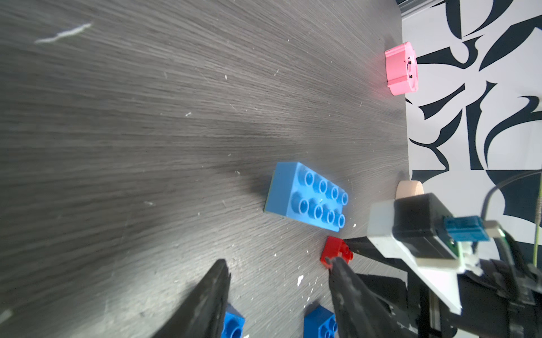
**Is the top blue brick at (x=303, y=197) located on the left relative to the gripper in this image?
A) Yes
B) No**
B

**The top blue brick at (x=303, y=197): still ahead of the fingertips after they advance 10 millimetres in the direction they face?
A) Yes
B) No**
A

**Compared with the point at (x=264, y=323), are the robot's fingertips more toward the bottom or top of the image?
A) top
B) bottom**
A

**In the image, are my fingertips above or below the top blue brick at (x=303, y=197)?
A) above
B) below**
B

